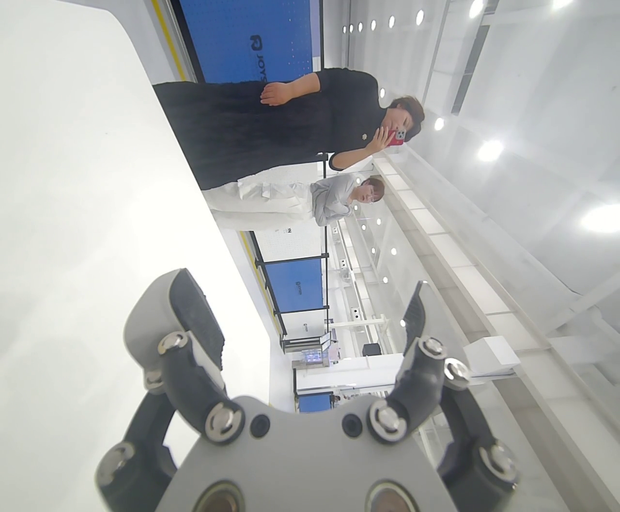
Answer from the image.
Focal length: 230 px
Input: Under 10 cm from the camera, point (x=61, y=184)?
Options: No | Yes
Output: No
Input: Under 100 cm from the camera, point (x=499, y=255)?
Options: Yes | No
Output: No
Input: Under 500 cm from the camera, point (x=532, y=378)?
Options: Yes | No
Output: Yes
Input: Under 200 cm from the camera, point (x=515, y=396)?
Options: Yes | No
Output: No
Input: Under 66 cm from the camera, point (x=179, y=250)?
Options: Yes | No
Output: Yes
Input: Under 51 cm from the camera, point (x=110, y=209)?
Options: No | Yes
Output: Yes
